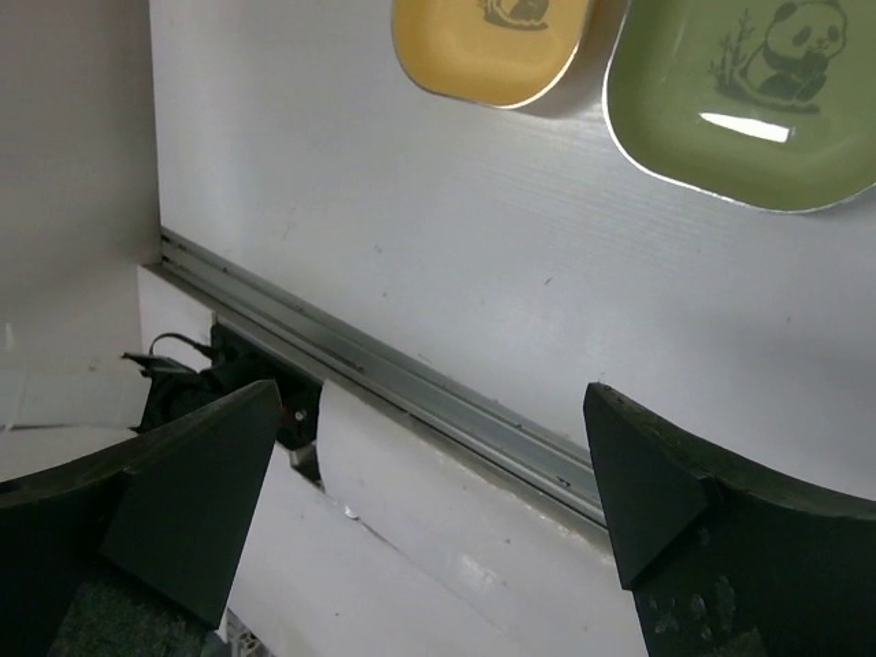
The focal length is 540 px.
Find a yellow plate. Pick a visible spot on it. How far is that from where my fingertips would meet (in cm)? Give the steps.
Where the fingertips would meet: at (428, 394), depth ≈ 14.9 cm
Yellow plate: at (497, 54), depth ≈ 35.3 cm
Forward = object depth - fingertip depth = 35.3 - 14.9 = 20.4 cm
Right of the fingertips ≈ 3.7 cm
Down from the fingertips ≈ -19.8 cm
Straight-line distance = sqrt(forward^2 + right^2 + down^2) = sqrt(20.4^2 + 3.7^2 + (-19.8)^2) = 28.7 cm
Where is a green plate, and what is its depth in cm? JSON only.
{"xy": [741, 101], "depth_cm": 27.8}
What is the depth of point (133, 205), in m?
0.711
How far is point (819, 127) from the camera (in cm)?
26.1
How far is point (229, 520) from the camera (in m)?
0.117
